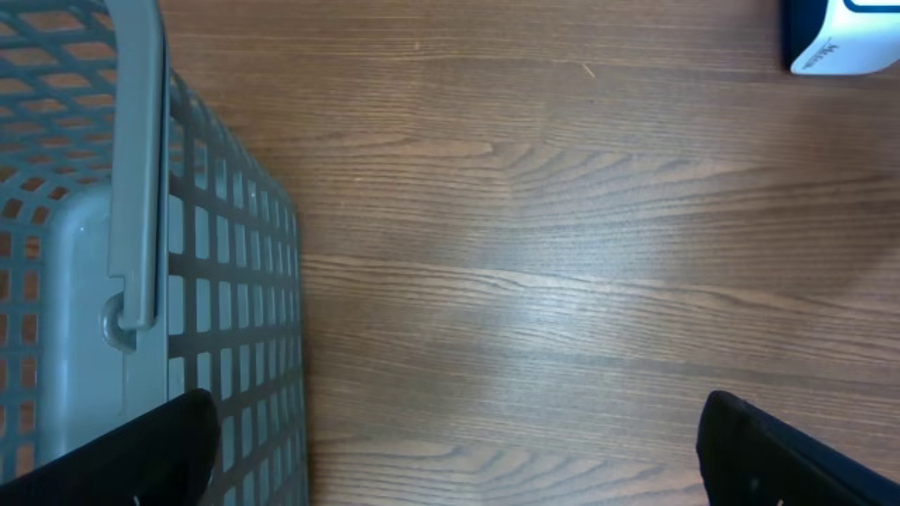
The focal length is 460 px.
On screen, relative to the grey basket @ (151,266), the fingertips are lower.
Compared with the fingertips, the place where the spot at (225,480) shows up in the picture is lower.
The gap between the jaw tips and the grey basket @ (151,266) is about 0.132 meters.
